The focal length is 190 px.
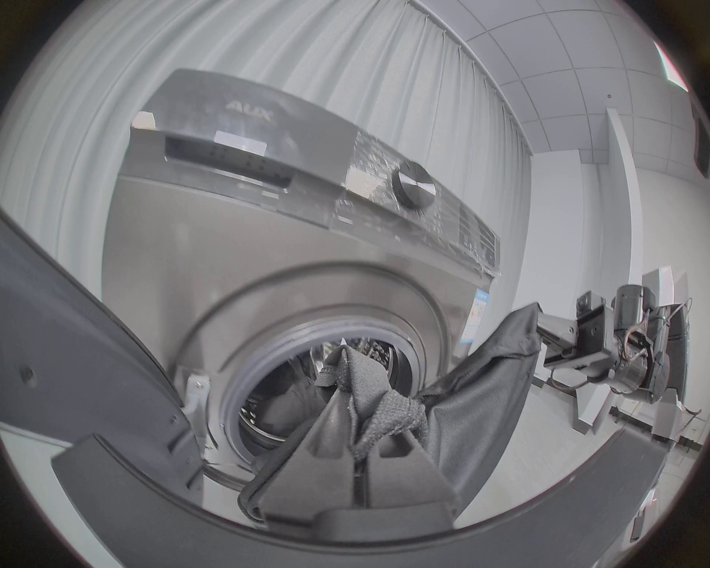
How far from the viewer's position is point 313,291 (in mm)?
203

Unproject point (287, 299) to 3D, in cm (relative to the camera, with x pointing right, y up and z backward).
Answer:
(-7.0, -1.7, -19.1)

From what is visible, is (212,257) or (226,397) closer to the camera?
(212,257)

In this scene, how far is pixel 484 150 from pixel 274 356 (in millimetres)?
1863

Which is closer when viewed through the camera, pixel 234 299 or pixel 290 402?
pixel 234 299

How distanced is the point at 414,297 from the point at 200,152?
0.295 meters

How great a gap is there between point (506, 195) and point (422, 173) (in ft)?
6.423

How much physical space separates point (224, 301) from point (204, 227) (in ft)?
0.225

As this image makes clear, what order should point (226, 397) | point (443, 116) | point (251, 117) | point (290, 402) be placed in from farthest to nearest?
point (443, 116) → point (290, 402) → point (226, 397) → point (251, 117)

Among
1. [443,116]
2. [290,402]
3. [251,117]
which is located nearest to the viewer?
[251,117]

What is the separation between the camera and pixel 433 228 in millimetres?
237

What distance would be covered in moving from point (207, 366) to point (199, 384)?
2.7cm

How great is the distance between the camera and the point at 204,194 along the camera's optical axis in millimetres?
128

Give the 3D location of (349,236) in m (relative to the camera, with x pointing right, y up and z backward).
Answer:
(-0.005, 0.048, -0.194)

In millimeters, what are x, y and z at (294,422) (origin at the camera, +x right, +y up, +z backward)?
(-145, -334, -389)

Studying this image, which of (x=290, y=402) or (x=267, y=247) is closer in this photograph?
(x=267, y=247)

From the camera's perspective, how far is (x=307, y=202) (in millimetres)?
167

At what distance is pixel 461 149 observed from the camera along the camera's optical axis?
39.75 inches

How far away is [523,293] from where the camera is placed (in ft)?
5.911

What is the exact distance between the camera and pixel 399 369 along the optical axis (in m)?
0.324

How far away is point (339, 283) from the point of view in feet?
0.701

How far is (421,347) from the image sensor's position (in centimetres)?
30.9

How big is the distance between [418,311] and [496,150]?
6.447 feet
